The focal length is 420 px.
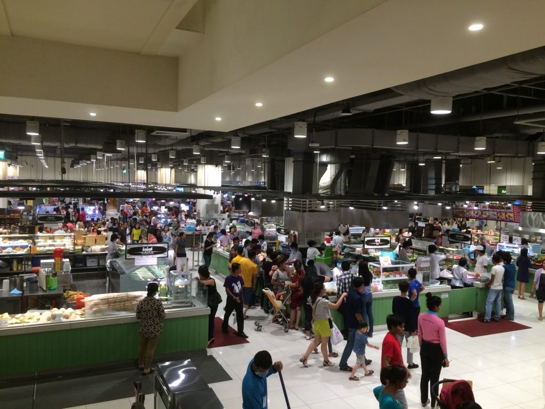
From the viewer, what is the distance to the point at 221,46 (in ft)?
11.4

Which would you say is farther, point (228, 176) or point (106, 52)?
point (228, 176)

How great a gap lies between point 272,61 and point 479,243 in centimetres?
1614

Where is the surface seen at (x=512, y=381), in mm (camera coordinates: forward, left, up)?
(7016, -4013, -2946)

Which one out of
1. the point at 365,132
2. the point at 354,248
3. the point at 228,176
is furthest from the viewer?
the point at 228,176

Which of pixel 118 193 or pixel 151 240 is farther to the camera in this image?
pixel 151 240

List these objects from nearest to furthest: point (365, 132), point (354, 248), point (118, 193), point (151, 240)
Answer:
point (118, 193)
point (365, 132)
point (151, 240)
point (354, 248)

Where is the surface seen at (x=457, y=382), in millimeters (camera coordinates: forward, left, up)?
(4070, -1792, -1720)

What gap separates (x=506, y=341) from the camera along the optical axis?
8.97 metres

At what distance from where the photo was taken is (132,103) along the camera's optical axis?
4.32m

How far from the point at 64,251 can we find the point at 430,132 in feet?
39.1

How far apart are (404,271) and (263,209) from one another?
23.8 ft

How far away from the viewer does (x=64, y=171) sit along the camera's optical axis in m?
9.04

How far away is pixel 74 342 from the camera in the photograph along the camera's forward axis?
659 cm

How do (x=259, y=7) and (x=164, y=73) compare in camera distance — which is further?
(x=164, y=73)

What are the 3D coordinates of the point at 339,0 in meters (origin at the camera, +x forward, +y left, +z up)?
(2.04, -0.33, 0.99)

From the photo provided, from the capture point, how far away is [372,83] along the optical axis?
3.16 meters

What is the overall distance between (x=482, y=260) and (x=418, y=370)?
4.86 metres

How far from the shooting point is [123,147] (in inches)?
448

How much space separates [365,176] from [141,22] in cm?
999

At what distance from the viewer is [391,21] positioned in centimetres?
199

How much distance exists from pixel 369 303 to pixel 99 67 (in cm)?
583

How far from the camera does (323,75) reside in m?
3.01
